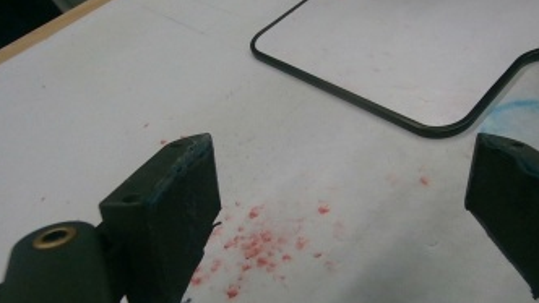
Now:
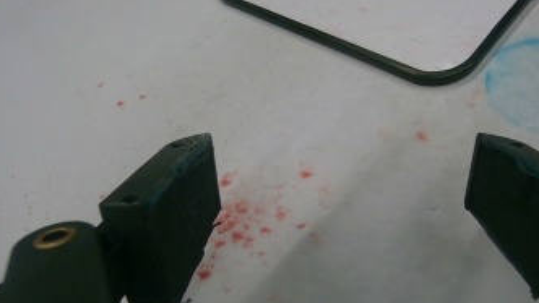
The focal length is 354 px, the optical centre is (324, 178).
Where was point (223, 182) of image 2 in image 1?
[251, 214]
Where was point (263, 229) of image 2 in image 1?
[285, 256]
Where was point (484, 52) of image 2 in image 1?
[480, 111]
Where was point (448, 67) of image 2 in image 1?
[449, 122]
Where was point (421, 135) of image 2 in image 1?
[423, 180]
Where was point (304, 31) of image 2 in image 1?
[325, 86]
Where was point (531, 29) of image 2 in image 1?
[521, 93]
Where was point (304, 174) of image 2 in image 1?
[321, 210]
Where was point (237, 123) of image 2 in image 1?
[265, 164]
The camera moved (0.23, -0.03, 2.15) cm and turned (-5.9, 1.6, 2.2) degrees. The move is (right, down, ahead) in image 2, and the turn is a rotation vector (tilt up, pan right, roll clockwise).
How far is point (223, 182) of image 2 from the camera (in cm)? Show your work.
Same point in image 1: (251, 214)
Lens distortion: small
Without the rotation = (251, 214) rotated by (5.9, -1.6, -2.2) degrees = (242, 181)
Shift in x = 242 - 223 = 19 px
Pixels from centre = 242 - 324 = -82 px
Depth = (focal length * move right - pixels from centre * move ahead) / shift = (354 * 0.23 - (-82) * 2.15) / 19 = (81.42 - (-176.3)) / 19 = 257.72 / 19 = 13.6 cm
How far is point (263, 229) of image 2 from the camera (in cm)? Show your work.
Same point in image 1: (285, 256)
Lens distortion: small
Without the rotation = (285, 256) rotated by (5.9, -1.6, -2.2) degrees = (278, 220)
Shift in x = 278 - 263 = 15 px
Pixels from centre = 278 - 324 = -46 px
Depth = (focal length * move right - pixels from centre * move ahead) / shift = (354 * 0.23 - (-46) * 2.15) / 15 = (81.42 - (-98.9)) / 15 = 180.32 / 15 = 12.0 cm
